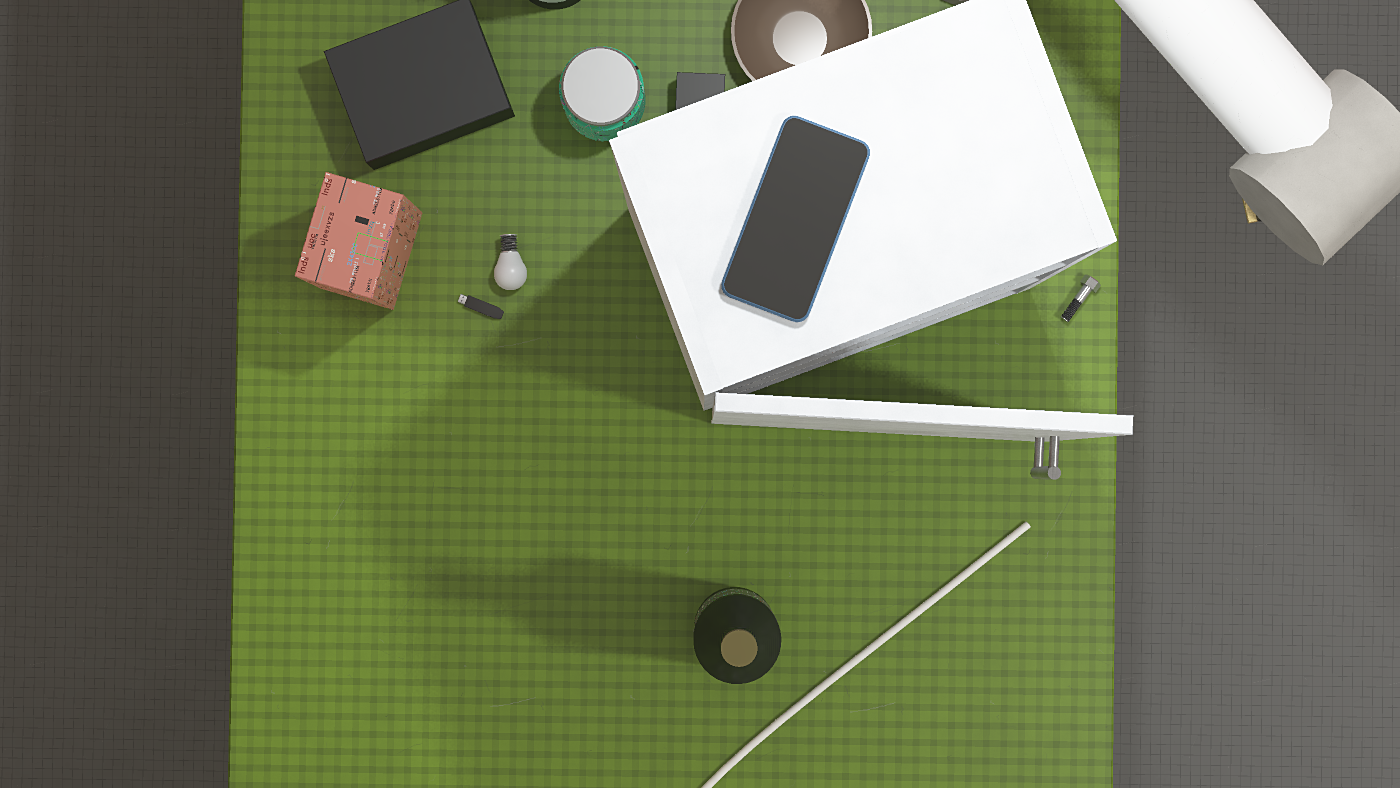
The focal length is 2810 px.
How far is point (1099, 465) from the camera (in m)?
2.613
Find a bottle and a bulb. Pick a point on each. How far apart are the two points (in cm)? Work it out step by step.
Bottle: at (736, 635), depth ≈ 230.9 cm
Bulb: at (510, 264), depth ≈ 259.0 cm
Difference across the image ≈ 37.8 cm
Depth difference = 259.0 − 230.9 = 28.1 cm
Total distance = √(difference across the image² + depth difference²) = √(37.8² + 28.1²) = 47.1 cm
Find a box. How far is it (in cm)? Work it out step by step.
Location: (419, 83)
Opposite edges: (346, 111), (491, 56)
Apparent size = √((491 − 346)² + (111 − 56)²) = 155 px
True size ≈ 14.1 cm
Depth = focal length × true size ÷ apparent size = 2810 × 14.1 ÷ 155 = 255.6 cm
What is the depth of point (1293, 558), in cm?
330.0
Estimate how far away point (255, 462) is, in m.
2.614
